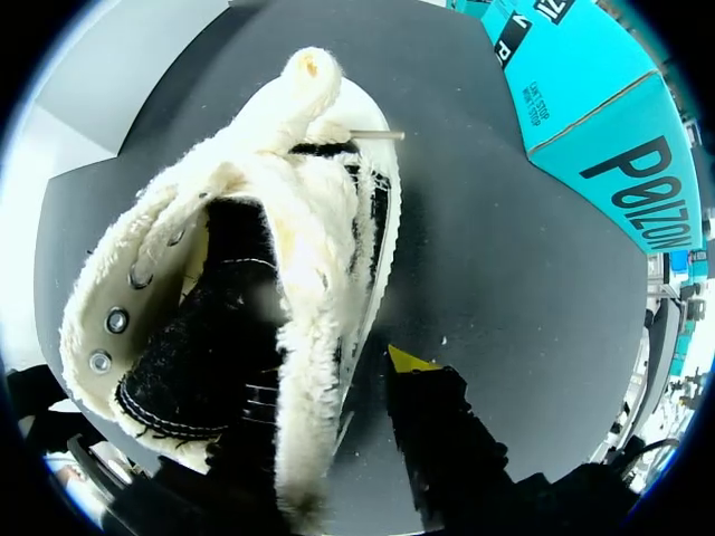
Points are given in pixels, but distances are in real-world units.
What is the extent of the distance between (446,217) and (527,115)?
0.13 metres

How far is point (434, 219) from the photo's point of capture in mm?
135

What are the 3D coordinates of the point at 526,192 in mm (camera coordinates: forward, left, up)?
(143, -130, 56)

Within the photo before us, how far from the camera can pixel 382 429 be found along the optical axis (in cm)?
12.5

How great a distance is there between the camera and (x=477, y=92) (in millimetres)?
146

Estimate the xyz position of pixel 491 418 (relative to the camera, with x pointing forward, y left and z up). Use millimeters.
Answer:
(131, -101, -117)

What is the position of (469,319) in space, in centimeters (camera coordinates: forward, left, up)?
(13.3, -6.9, -3.4)

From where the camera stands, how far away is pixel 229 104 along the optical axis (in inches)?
5.17

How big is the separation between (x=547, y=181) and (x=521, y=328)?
0.13 metres

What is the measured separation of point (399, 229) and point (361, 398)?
0.337 ft

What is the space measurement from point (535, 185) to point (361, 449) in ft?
0.78

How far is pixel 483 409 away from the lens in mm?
131

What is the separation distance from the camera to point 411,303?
0.13 m

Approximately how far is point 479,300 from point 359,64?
0.20m

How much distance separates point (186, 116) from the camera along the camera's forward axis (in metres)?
0.13

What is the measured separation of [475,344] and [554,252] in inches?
4.09

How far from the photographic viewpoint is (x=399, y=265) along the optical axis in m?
0.13

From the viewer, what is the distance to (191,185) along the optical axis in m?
0.06
